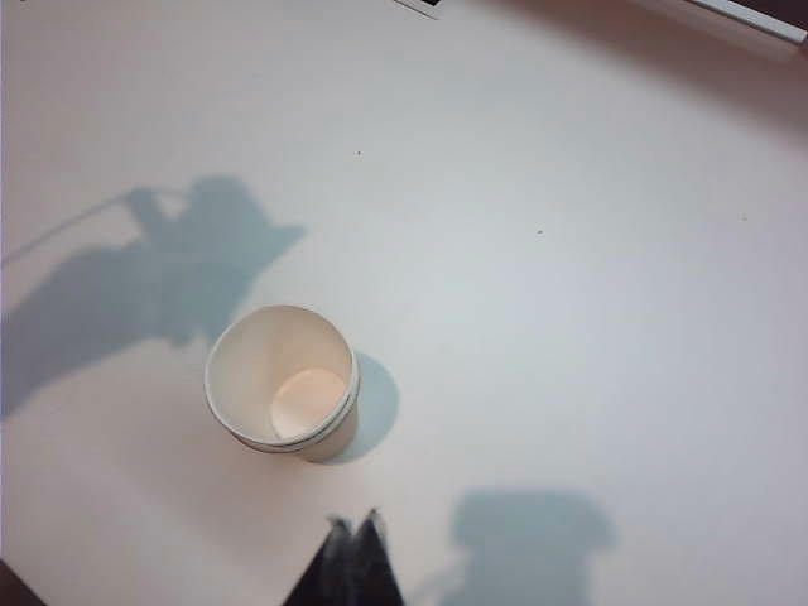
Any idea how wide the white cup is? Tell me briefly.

Best guess: 7.9 cm.

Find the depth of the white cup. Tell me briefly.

I'd say 38.7 cm.

